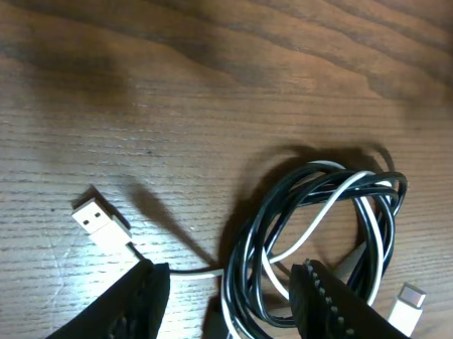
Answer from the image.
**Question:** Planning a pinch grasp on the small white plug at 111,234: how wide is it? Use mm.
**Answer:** Close to 15 mm.

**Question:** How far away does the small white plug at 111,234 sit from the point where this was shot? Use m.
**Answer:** Roughly 0.15 m.

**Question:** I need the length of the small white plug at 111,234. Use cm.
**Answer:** 3 cm, roughly.

